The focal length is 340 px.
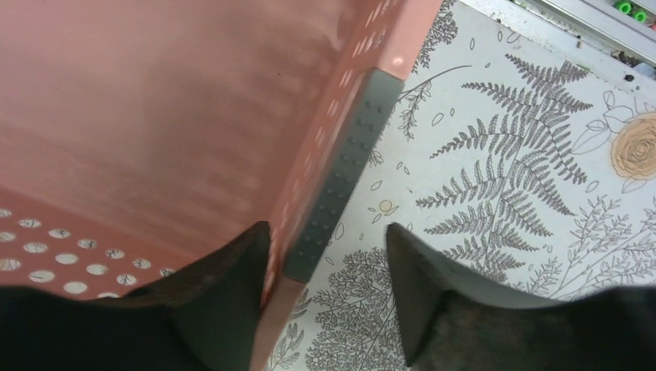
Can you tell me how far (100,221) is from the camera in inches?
7.99

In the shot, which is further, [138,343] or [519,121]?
[519,121]

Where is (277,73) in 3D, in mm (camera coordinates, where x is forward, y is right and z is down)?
(187, -27, -61)

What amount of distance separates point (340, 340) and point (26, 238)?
7.42 inches

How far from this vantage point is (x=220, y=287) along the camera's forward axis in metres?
0.08

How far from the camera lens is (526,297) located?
2.76 inches

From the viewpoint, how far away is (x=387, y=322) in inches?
9.02

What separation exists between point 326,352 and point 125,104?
0.20 meters

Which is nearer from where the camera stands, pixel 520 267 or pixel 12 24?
pixel 12 24

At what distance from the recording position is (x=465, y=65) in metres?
0.19

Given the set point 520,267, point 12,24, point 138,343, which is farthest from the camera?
point 520,267

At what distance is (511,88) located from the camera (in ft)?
0.64

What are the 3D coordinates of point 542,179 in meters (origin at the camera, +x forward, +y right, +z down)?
(0.208, 0.132, -0.004)

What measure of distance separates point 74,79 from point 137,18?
0.158 feet

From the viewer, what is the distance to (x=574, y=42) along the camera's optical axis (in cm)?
19.5

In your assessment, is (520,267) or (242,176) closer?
(242,176)

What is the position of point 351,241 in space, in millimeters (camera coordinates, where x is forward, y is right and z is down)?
(213, 15, 35)

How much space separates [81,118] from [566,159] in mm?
283

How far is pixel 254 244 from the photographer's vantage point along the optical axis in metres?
0.12

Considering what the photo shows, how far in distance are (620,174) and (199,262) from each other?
0.25 m

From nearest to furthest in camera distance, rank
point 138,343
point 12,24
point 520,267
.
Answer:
point 138,343 < point 12,24 < point 520,267

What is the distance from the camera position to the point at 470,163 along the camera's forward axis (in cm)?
20.4

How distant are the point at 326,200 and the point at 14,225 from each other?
0.17 meters
